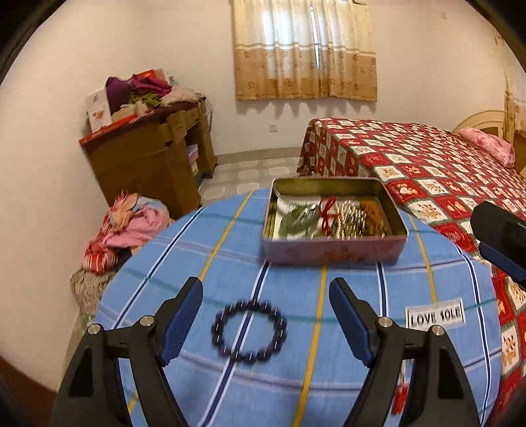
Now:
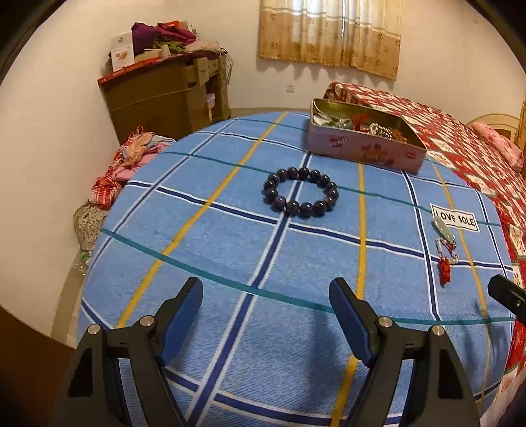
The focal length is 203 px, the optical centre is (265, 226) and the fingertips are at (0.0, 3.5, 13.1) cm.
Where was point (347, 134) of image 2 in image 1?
[307, 244]
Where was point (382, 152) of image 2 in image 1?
[350, 253]
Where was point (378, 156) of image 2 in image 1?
[346, 256]
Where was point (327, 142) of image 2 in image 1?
[285, 253]
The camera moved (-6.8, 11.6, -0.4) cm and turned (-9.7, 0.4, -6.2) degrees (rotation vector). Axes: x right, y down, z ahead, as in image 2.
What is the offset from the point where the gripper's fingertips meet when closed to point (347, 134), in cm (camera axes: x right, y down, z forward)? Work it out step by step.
In image 1: (307, 244)
Lens distortion: too large to triangulate
Estimated depth ≈ 24.9 cm
Right of the camera ≈ 11.7 cm
Down from the camera ≈ -13.1 cm
Offset = (right, down, depth) - fingertips = (11.7, -13.1, 24.9) - (0.0, 3.5, 13.1) = (11.7, -16.6, 11.8) cm
Between the fingers? no
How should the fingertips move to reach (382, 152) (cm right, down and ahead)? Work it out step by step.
In image 1: (350, 253)
Lens distortion: too large to triangulate
Estimated depth ≈ 25.4 cm
Right of the camera ≈ 17.7 cm
Down from the camera ≈ -11.1 cm
Offset = (right, down, depth) - fingertips = (17.7, -11.1, 25.4) - (0.0, 3.5, 13.1) = (17.7, -14.6, 12.3) cm
Between the fingers? no
